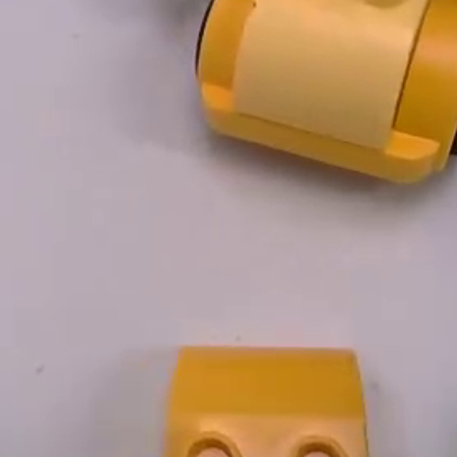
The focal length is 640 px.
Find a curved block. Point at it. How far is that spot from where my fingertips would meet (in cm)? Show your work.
Where the fingertips would meet: at (188, 375), depth ≈ 9.5 cm
Curved block: at (270, 441), depth ≈ 9.8 cm
Forward = object depth − fingertip depth = 9.8 − 9.5 = 0.3 cm
Right of the fingertips ≈ 1.3 cm
Down from the fingertips ≈ 1.1 cm
Total distance = √(forward² + right² + down²) = √(0.3² + 1.3² + 1.1²) = 1.7 cm
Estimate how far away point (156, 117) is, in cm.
16.6
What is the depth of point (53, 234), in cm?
15.0
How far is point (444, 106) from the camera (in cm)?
12.6
